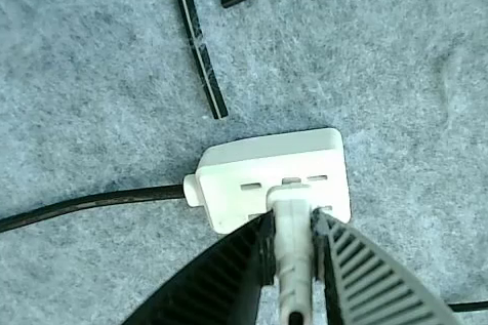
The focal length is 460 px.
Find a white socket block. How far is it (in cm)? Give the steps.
Position in the image: (237, 172)
Edges: (185, 193), (346, 173)
Size in the image = √((346 − 185)² + (193 − 173)²) = 162 px
Real size ≈ 5.7 cm
Depth = focal length × real size / size in the image = 460 × 5.7 / 162 = 16.2 cm
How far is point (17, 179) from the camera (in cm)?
17.0
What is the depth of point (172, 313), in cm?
9.1
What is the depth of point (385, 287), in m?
0.098
